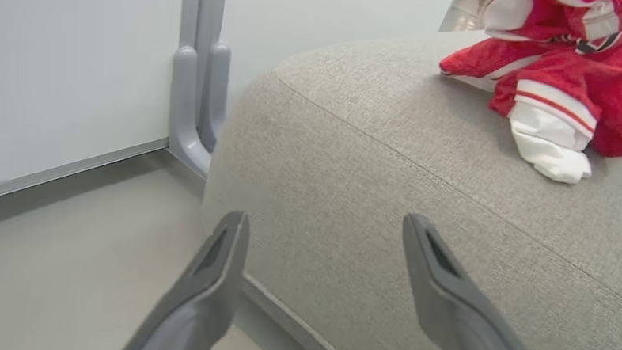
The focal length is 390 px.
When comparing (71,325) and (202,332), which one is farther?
(71,325)

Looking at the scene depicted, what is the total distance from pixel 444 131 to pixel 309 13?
568 millimetres

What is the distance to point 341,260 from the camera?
1.160 ft

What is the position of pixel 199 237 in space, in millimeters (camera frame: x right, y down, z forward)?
(-190, 105, 649)

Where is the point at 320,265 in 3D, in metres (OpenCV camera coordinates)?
(0.010, 0.089, 0.371)

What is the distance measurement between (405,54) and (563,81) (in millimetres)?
200

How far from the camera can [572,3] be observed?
32.2 cm

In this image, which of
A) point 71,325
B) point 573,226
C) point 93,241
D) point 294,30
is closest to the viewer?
point 573,226

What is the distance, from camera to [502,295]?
0.281 metres

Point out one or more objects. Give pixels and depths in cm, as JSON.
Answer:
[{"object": "seat", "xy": [441, 208], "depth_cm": 30.9}, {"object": "grey post", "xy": [199, 51], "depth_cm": 66.9}]

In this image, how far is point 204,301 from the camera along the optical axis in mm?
81

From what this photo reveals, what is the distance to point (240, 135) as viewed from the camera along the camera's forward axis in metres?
0.416

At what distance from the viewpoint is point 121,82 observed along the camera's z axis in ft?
1.949

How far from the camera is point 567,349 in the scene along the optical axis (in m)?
0.259

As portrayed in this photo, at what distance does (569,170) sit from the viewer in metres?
0.312

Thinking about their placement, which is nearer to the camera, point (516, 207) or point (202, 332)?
point (202, 332)

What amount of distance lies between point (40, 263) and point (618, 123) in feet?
2.290

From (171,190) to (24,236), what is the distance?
247 millimetres
